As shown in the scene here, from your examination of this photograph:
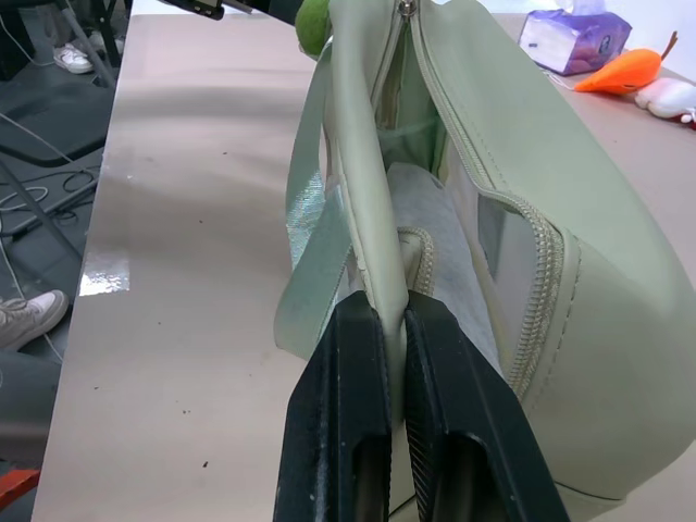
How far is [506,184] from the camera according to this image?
115mm

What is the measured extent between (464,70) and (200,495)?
20.1cm

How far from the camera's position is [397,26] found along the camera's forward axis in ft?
0.476

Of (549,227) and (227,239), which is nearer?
(549,227)

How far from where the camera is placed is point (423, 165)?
17.5 cm

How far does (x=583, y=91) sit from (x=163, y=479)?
0.611 meters

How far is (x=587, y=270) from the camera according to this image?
8.9 cm

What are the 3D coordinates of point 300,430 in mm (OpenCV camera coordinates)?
(-6, 24, 62)

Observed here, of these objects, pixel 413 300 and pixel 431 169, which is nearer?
pixel 413 300

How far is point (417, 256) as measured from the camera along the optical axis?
9.9 cm

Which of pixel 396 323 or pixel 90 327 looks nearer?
pixel 396 323

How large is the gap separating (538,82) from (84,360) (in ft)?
0.828

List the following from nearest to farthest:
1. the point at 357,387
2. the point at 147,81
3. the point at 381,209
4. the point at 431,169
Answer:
the point at 357,387 → the point at 381,209 → the point at 431,169 → the point at 147,81

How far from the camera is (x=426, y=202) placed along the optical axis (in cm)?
14.6

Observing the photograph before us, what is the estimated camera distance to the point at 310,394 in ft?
0.216

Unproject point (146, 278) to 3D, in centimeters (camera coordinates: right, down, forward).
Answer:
(-12.7, 1.1, 27.4)

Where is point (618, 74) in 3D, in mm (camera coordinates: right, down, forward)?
(340, -232, 518)

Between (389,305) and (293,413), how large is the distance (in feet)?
0.090

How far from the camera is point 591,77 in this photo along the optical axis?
1.775 ft

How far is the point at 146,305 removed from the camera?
25.9 cm

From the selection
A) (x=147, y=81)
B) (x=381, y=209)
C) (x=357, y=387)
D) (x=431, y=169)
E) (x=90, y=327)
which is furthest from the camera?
(x=147, y=81)

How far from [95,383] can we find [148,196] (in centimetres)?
16.8

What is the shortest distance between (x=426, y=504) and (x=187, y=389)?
0.183 m
